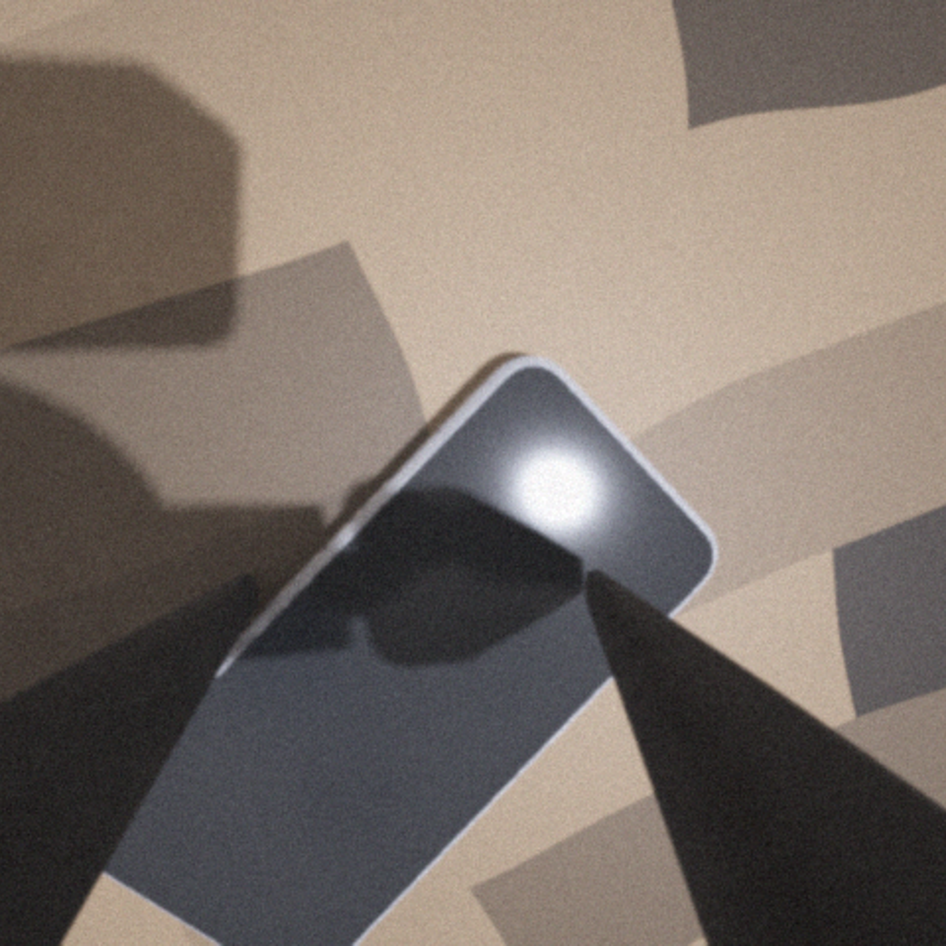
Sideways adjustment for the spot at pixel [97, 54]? Left: 2 in.
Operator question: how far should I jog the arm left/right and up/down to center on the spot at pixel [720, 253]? Right: 3 in; up: 3 in.
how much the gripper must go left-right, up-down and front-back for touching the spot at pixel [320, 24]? Left: 1 in; up: 4 in; forward: 1 in.
